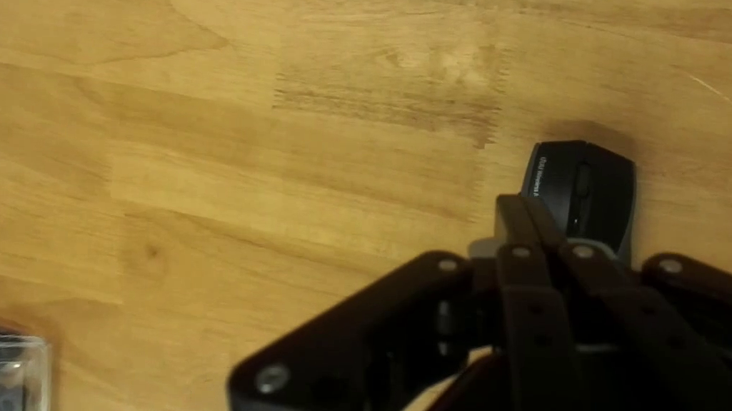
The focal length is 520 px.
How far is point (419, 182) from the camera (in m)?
0.315
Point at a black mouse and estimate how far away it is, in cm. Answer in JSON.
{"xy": [579, 176], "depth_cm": 26.7}
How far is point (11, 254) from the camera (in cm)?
38.3
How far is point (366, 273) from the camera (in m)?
0.333
